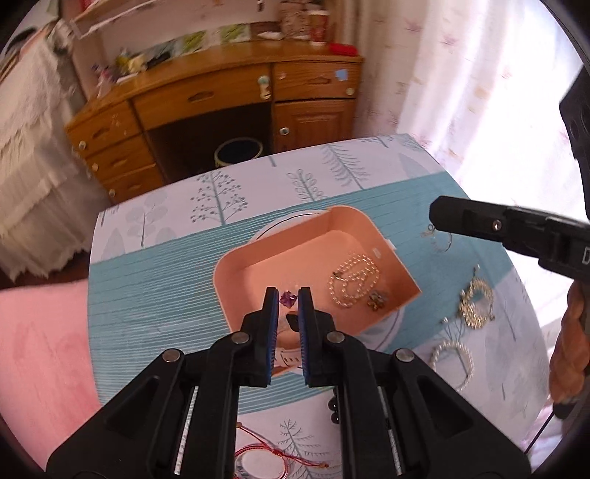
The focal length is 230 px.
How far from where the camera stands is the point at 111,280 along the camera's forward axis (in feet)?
0.805

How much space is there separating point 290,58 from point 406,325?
30.71 inches

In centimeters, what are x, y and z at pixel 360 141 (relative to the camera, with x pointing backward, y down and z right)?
(-40.3, -17.6, 13.8)

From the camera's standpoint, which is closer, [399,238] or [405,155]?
[399,238]

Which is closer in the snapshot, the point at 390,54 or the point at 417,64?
the point at 417,64

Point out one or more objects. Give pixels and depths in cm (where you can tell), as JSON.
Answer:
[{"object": "peach box", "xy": [280, 254], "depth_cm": 27.0}, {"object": "glossy pearl-bead strand", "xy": [354, 282]}, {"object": "desk", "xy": [229, 92], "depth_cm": 64.7}]

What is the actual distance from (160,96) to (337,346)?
2.747ft

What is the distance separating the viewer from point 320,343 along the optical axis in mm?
78

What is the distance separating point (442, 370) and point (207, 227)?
0.355m

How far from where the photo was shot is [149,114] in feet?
2.008

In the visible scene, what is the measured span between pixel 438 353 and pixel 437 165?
352 millimetres

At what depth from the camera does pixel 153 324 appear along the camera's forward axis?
21.9 cm

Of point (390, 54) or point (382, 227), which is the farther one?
point (390, 54)

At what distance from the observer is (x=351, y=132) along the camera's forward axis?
90.9 cm

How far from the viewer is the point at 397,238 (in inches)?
11.18

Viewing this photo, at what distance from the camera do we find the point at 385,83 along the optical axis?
576 millimetres

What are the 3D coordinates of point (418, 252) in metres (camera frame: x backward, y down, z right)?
(-0.271, 0.028, 0.174)

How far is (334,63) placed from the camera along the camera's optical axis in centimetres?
62.0
